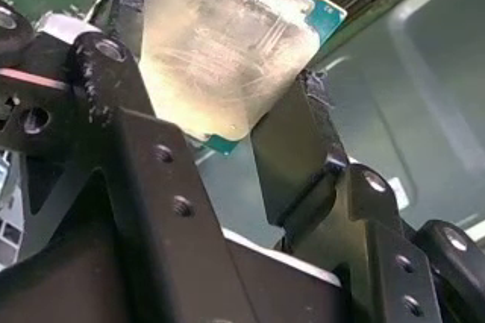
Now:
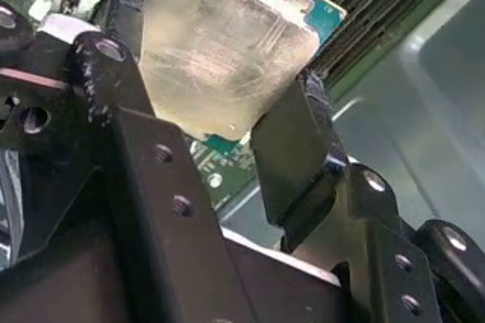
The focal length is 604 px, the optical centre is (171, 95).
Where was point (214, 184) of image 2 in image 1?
hidden
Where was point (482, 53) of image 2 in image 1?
[462, 26]
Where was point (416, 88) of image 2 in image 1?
[398, 52]
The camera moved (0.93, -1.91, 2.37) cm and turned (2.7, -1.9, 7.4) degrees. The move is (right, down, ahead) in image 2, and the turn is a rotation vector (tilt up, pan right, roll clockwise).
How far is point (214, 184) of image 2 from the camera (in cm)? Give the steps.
Match in image 1: hidden, so can't triangulate
Estimated depth ≈ 33.1 cm
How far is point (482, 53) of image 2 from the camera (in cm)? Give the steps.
Match in image 1: (462, 26)
Lens distortion: small
Without the rotation = (462, 26) rotated by (-2.7, 1.9, -7.4) degrees = (476, 15)
Disparity in y = 15 - 53 = -38 px
Pixels from centre = 15 - 95 = -80 px
Depth = (focal length × move down - pixels from centre × move ahead) / disparity = (604 × (-1.91) - (-80) × 2.37) / (-38) = (-1153.64 - (-189.6)) / (-38) = -964.04 / (-38) = 25.4 cm
